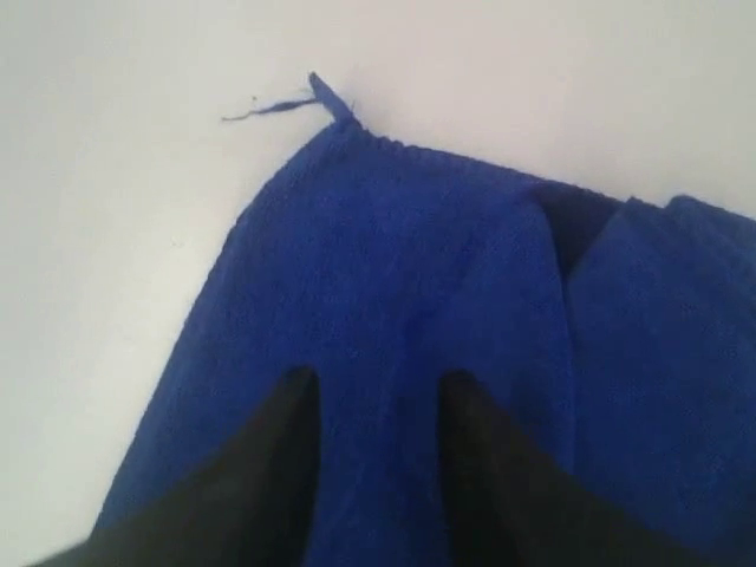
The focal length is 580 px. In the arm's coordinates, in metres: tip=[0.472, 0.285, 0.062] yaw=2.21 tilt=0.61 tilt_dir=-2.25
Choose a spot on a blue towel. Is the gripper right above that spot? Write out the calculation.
Blue towel: at (386, 265)
Going straight down, the gripper lands at: (396, 409)
Error right in the image ≈ -0.003 m
Error up in the image ≈ 0.041 m
Image right, in the arm's axes = (cos(yaw), sin(yaw)) = (cos(2.21), sin(2.21)) = (-0.597, 0.803)
Image up, in the arm's axes = (-sin(yaw), cos(yaw)) = (-0.803, -0.597)
Move = error right × image right + error up × image up = -0.003 × (-0.597, 0.803) + 0.041 × (-0.803, -0.597) = (-0.031, -0.027) m
New position = tip + move = (0.472, 0.285) + (-0.031, -0.027) = (0.441, 0.258) m
Distance to move = √((-0.031)² + (-0.027)²) = 0.041 m
Lined up (within 0.02 m)? 0.041 ≥ 0.02, so no
